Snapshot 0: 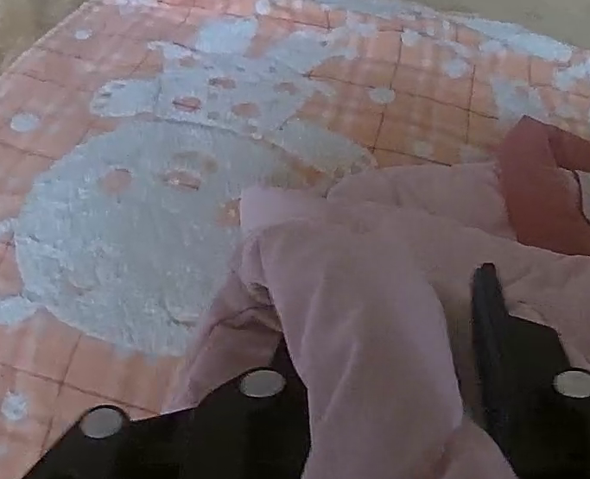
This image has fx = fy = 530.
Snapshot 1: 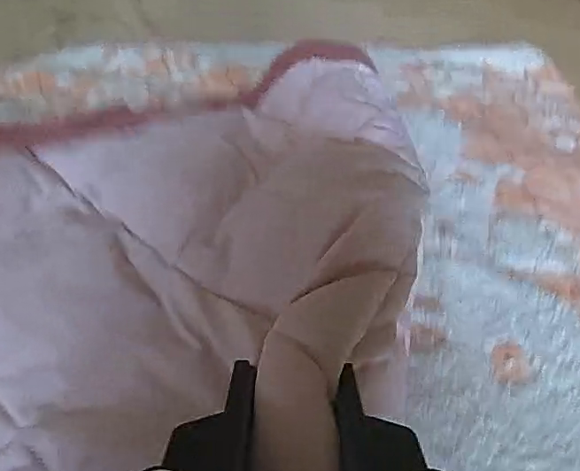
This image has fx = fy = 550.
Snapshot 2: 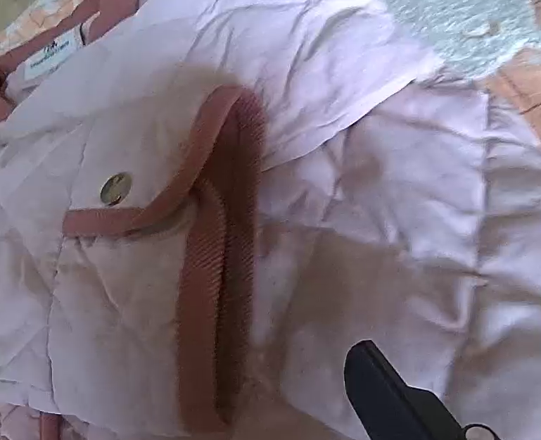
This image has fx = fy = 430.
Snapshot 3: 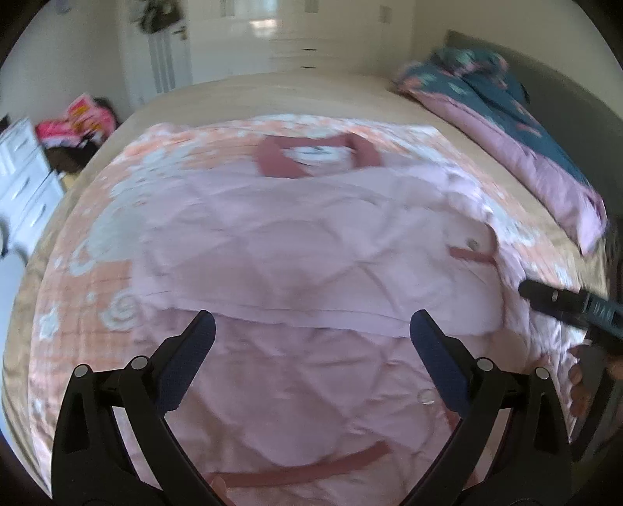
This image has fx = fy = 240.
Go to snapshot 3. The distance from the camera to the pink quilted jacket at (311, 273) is 8.2 inches.
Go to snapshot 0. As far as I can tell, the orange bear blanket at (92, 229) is 13.5 inches from the camera.
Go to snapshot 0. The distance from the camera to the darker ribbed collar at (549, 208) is 13.0 inches.
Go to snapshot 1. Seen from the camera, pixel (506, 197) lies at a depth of 13.0 inches.
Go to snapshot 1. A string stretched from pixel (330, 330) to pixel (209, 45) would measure 18.8 inches.
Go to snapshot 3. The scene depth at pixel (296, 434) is 5.6 inches.
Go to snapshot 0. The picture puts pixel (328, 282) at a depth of 4.3 inches.
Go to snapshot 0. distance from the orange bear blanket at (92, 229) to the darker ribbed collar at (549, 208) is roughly 12.2 inches
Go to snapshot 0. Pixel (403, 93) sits 18.1 inches from the camera.
